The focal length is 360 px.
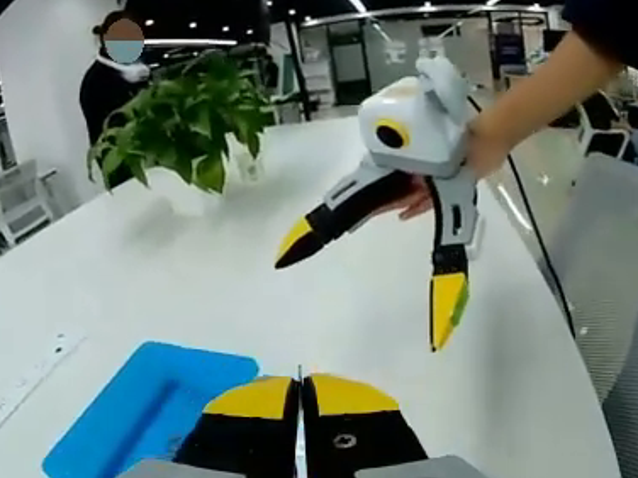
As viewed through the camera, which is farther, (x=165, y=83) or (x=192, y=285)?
(x=165, y=83)

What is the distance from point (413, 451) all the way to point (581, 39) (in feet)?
1.085

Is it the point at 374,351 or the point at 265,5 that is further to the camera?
the point at 265,5

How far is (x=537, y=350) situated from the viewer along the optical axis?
0.283 meters

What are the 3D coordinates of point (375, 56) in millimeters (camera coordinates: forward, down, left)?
(5123, -2877, -941)

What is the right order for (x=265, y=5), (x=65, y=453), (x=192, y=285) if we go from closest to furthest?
(x=65, y=453), (x=192, y=285), (x=265, y=5)

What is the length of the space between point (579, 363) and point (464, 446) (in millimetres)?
140

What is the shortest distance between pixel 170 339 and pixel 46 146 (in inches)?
124.56

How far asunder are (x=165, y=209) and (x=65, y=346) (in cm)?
51.0

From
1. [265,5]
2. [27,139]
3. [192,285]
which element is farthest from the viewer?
[27,139]

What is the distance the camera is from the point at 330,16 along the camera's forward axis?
4996 millimetres

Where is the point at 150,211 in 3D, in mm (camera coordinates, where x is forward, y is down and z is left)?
(836, -67, 427)

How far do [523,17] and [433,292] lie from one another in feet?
21.134

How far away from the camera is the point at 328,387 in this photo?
10.2 cm

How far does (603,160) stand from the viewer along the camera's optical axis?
1.032 feet

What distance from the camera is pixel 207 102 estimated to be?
601 mm

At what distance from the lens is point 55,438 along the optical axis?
0.774 ft

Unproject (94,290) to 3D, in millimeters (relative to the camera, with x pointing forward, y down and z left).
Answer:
(496, 90, 363)

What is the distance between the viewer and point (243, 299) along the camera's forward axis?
442 millimetres

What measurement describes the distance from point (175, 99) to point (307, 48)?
5.316 meters

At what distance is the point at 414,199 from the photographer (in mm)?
301

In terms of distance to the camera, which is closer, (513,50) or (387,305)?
(387,305)

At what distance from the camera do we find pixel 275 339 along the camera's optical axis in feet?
1.205
